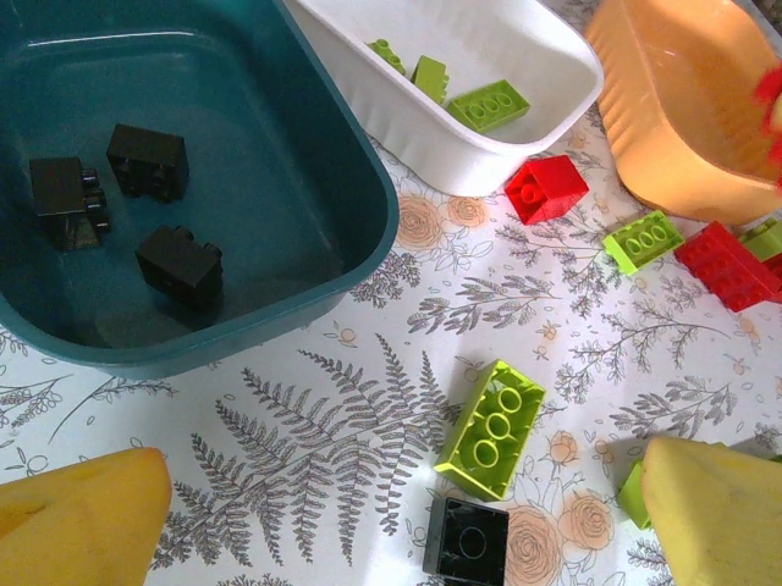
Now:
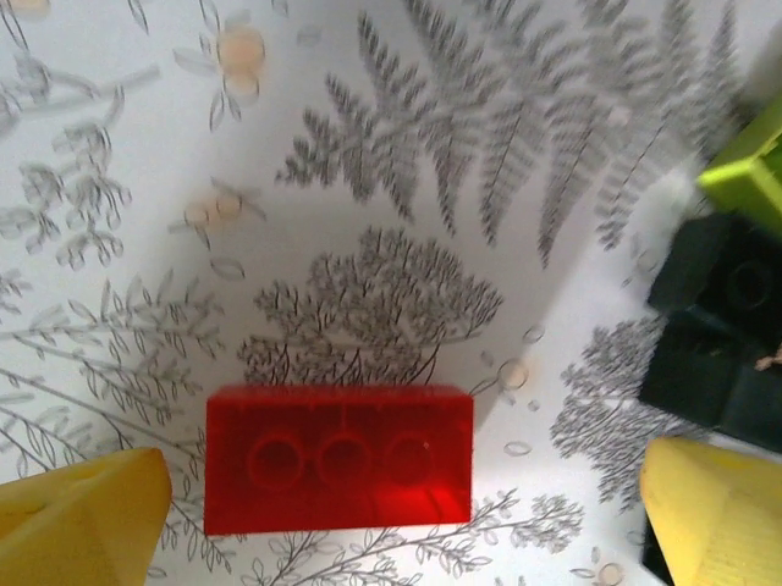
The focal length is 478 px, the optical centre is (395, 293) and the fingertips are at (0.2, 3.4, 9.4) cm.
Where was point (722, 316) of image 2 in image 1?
[459, 574]
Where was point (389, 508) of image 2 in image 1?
out of view
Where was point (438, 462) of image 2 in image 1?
out of view
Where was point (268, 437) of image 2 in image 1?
out of view
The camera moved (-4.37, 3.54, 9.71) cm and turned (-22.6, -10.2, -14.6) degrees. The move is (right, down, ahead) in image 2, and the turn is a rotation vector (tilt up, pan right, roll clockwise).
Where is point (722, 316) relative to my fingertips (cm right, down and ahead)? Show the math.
Same point in image 1: (459, 574)
Lens distortion: small
Corrected for the turn = (459, 574) rotated by (22.6, 10.2, 14.6) degrees = (490, 380)
Shift in x = 490 − 722 = -232 px
Pixels from centre = 490 − 395 = 95 px
Depth = (focal length × move right − pixels from centre × move ahead) ÷ shift = (478 × (-4.37) − 95 × 9.71) ÷ (-232) = (-2088.86 − 922.45) ÷ (-232) = -3011.31 ÷ (-232) = 13.0 cm
Right of the camera = (x − centre x) × depth ÷ focal length = (722 − 395) × 13.0 ÷ 478 = 8.9 cm
Down from the camera = (y − centre y) × depth ÷ focal length = (316 − 293) × 13.0 ÷ 478 = 0.6 cm
Offset = (right, down, depth) − fingertips = (8.9, 0.6, 13.0) − (0.2, 3.4, 9.4) = (8.7, -2.8, 3.6) cm
Between the fingers? no
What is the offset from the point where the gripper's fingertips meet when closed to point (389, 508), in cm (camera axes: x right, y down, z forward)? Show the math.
Same point in image 1: out of view, so can't triangulate
Depth by eye ≈ 11.4 cm
Right of the camera = (x − centre x) × depth ÷ focal length = (389 − 395) × 11.4 ÷ 478 = -0.1 cm
Down from the camera = (y − centre y) × depth ÷ focal length = (508 − 293) × 11.4 ÷ 478 = 5.1 cm
Offset = (right, down, depth) − fingertips = (-0.1, 5.1, 11.4) − (0.2, 3.4, 9.4) = (-0.3, 1.7, 2.0) cm
Between the fingers? no
